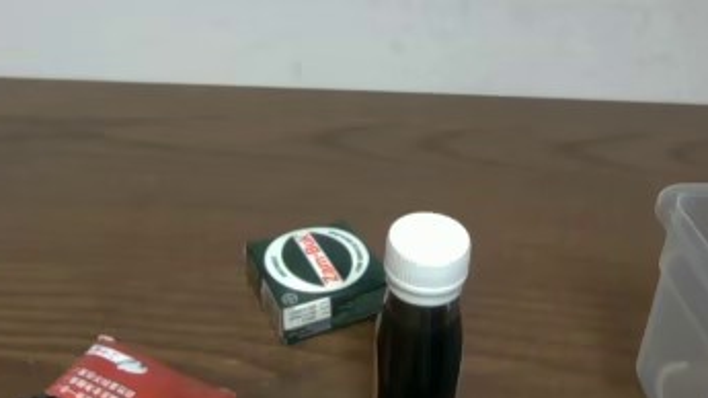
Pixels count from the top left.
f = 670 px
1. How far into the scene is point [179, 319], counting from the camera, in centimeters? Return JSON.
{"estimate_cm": 35.7}
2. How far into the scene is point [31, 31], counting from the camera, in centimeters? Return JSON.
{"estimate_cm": 60.0}
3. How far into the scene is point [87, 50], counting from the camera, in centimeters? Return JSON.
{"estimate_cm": 60.8}
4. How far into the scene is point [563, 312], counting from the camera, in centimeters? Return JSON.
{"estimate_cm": 36.9}
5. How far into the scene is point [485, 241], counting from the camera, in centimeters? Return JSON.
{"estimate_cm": 42.4}
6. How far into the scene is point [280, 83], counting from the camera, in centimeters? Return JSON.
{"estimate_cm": 61.9}
